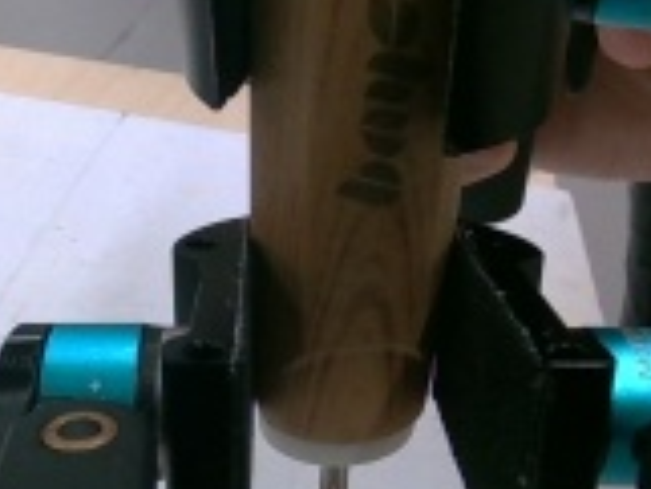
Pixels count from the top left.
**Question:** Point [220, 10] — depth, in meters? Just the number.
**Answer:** 0.083

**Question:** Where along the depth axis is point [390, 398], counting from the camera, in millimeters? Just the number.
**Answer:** 91

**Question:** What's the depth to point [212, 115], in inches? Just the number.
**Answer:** 20.3

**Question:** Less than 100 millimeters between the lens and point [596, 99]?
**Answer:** Nope

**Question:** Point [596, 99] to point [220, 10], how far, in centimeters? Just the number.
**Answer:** 15.5

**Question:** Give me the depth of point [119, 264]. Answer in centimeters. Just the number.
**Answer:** 37.6

